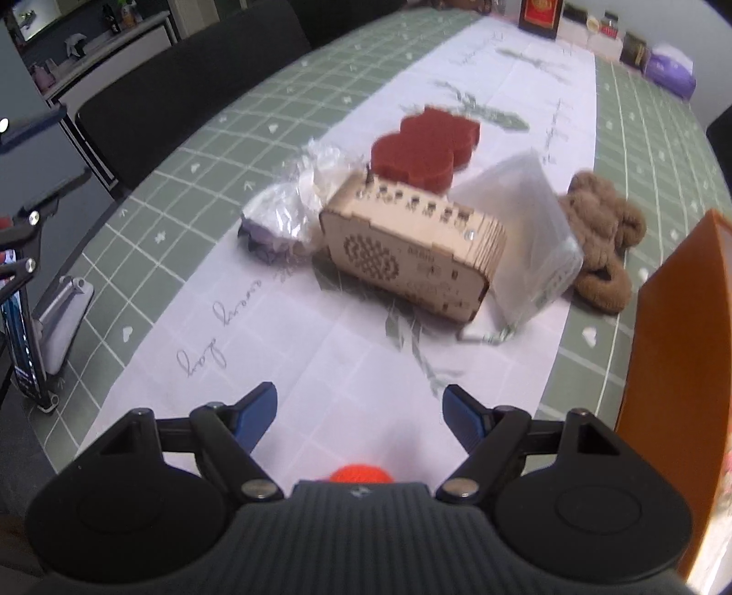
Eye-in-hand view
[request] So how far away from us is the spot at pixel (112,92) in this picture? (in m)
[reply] Depth: 0.293 m.
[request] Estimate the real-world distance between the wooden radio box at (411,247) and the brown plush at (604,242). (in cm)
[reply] That's roughly 15.5 cm.
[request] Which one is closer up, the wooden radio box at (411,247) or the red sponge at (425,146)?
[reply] The wooden radio box is the nearer one.
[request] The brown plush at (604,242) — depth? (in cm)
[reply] Roughly 20.8 cm.
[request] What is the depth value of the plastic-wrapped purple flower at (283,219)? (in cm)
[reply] Somewhere near 23.9 cm.
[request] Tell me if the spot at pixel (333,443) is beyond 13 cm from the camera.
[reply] yes
